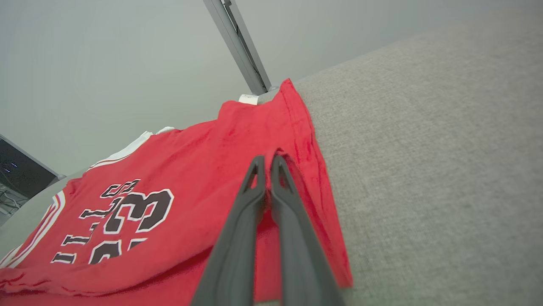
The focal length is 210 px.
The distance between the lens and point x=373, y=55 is 27.4 cm.
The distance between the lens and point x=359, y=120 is 18.2 cm.
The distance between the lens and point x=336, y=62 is 56.4 cm.
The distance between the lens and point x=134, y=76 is 60.0 cm.
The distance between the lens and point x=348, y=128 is 17.9 cm.
